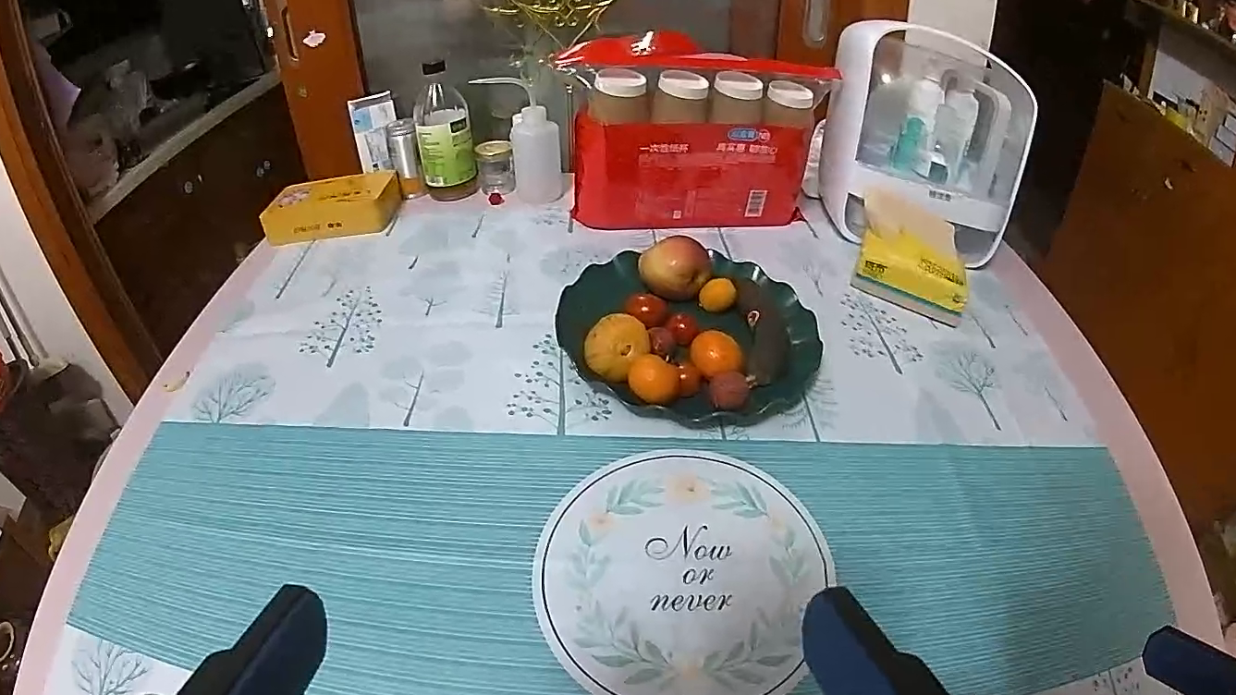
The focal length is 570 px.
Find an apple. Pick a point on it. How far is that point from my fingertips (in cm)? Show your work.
Where the fingertips would meet: at (556, 579), depth ~ 13.1 cm
Apple: at (675, 267), depth ~ 50.8 cm
Forward = object depth - fingertip depth = 50.8 - 13.1 = 37.7 cm
Right of the fingertips ~ 11.0 cm
Down from the fingertips ~ -18.7 cm
Distance = sqrt(forward**2 + right**2 + down**2) = sqrt(37.7**2 + 11.0**2 + (-18.7)**2) = 43.5 cm
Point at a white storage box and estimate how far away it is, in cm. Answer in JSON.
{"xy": [927, 142], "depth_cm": 53.9}
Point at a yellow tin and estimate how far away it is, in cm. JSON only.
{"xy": [331, 207], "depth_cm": 66.6}
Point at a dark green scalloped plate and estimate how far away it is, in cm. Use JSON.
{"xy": [804, 341], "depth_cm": 48.4}
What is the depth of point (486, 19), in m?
0.644
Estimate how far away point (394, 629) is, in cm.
34.3
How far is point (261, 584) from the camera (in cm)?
36.5
